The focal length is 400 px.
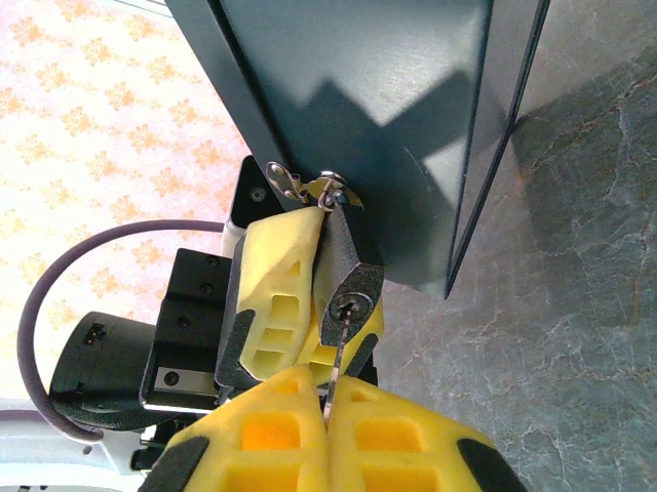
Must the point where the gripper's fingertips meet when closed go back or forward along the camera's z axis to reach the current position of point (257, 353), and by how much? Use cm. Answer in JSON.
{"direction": "forward", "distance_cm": 4.6}

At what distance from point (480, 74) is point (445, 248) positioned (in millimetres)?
78

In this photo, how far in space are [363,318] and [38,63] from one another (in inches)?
36.31

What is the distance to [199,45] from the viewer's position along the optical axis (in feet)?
0.323

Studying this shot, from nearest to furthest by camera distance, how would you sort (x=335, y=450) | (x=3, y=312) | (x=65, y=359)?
1. (x=335, y=450)
2. (x=65, y=359)
3. (x=3, y=312)

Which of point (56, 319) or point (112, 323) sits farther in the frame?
point (56, 319)

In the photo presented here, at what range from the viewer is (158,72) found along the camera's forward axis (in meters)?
0.782

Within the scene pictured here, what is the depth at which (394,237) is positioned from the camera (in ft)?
0.511

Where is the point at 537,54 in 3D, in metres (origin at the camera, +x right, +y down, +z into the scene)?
(0.118, -0.109, 0.230)

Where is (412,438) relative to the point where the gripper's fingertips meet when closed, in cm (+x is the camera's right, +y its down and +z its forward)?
(1.4, -0.1, -2.3)

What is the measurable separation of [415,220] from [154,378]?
0.403 feet

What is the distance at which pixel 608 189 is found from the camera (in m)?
0.159

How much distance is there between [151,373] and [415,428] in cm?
13.2

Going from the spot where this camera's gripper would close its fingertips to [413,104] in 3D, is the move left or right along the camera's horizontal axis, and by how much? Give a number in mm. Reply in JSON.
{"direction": "right", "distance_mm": 18}

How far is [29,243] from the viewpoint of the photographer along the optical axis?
2.399 ft

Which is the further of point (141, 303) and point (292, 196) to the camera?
point (141, 303)

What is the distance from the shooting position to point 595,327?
15.0 cm

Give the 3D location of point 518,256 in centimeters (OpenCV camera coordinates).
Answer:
(9.6, 0.7, 20.5)

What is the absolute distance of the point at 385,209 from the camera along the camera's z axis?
0.139 meters

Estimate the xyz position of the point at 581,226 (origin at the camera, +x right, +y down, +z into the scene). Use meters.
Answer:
(0.105, -0.007, 0.169)

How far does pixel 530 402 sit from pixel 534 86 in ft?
0.556

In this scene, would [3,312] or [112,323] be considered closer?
[112,323]

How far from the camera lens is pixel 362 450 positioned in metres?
0.062

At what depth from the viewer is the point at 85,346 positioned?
0.207m

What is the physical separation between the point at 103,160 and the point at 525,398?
813 millimetres

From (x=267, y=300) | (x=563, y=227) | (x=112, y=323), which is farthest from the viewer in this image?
(x=112, y=323)

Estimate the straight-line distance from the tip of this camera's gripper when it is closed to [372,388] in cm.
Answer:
1.5
